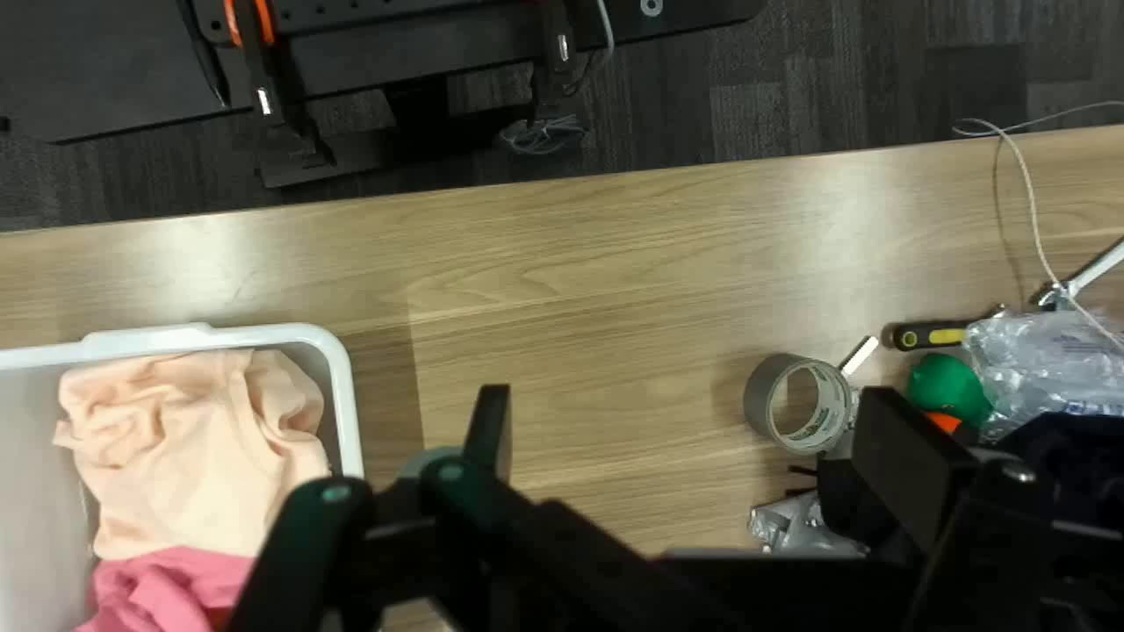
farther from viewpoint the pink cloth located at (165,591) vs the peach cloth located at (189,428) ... the pink cloth
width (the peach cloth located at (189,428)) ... 19.1 cm
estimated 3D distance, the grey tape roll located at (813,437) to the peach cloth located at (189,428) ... 52.2 cm
